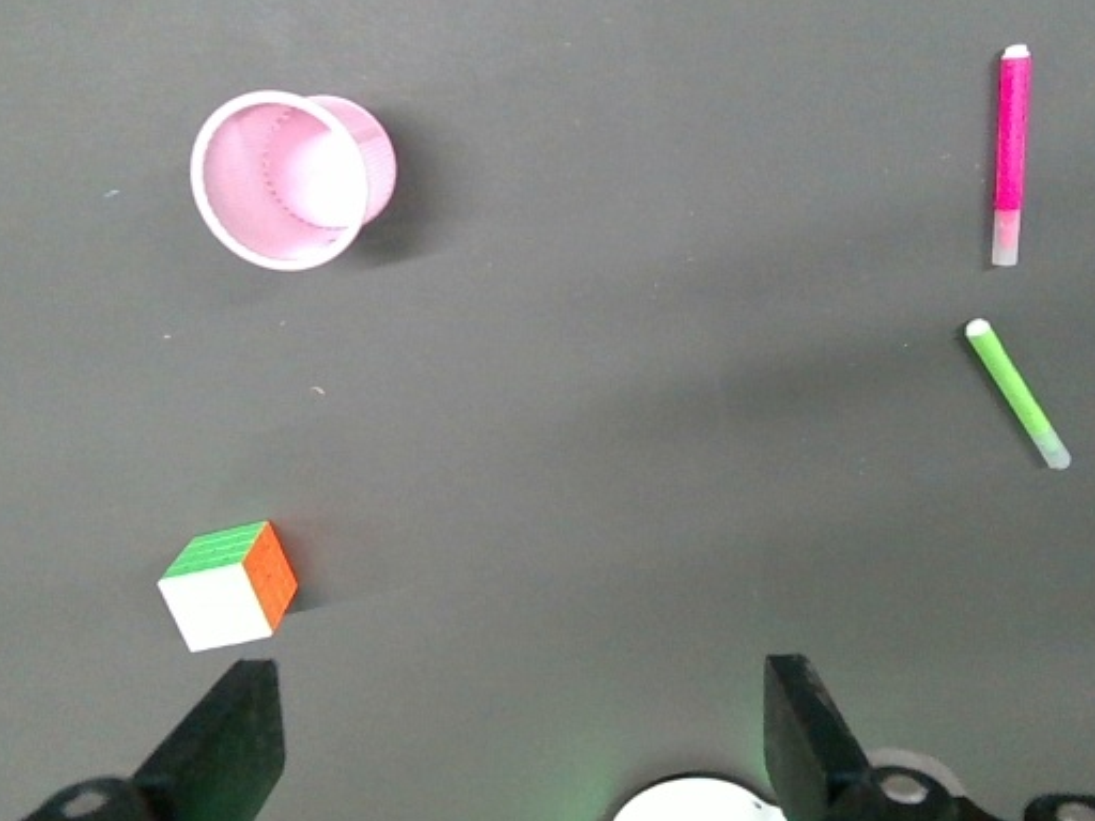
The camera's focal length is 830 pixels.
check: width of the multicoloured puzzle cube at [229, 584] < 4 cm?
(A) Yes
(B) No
B
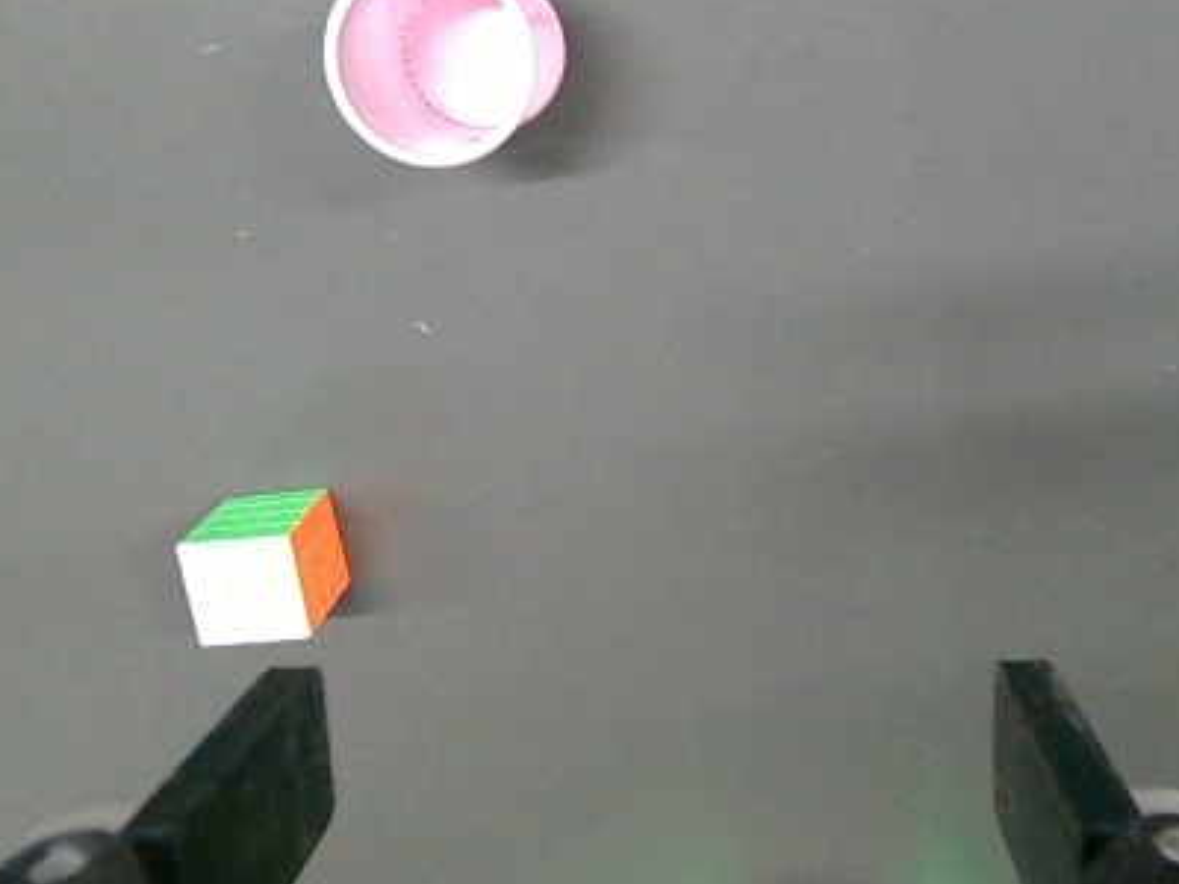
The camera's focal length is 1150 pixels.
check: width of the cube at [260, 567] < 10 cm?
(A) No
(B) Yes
B
